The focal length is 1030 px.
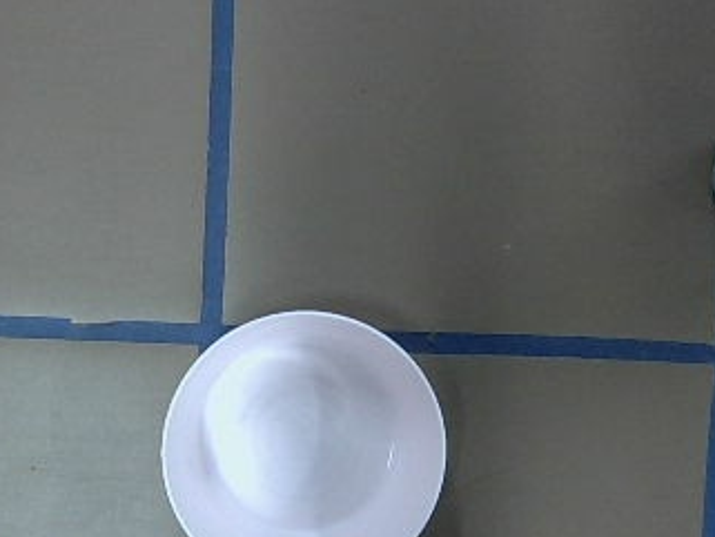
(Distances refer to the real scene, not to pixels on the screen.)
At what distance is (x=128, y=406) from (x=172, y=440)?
0.045 metres

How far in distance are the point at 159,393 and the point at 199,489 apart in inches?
1.94

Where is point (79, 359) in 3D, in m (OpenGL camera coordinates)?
(-0.128, -0.042, -0.466)

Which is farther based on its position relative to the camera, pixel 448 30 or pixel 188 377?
pixel 448 30

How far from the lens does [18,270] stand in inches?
18.31

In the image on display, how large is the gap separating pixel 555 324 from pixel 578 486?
77 mm

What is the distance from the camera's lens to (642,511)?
0.486m

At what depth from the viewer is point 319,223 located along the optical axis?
0.477 metres

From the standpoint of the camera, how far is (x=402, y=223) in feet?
1.575

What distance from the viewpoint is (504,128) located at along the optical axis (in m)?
0.485

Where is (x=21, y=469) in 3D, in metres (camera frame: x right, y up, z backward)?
(-0.155, -0.092, -0.463)

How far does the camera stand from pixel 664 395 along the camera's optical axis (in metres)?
0.488

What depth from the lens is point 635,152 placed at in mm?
490

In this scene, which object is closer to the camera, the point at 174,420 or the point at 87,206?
the point at 174,420

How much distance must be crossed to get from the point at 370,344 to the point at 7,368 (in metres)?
0.167

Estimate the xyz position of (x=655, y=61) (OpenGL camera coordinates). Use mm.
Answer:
(137, 95, -491)

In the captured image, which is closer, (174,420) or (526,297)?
(174,420)

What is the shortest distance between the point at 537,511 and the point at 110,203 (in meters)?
0.244

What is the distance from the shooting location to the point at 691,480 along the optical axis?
488mm

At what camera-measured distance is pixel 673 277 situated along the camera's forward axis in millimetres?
490

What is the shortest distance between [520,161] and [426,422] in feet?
0.428
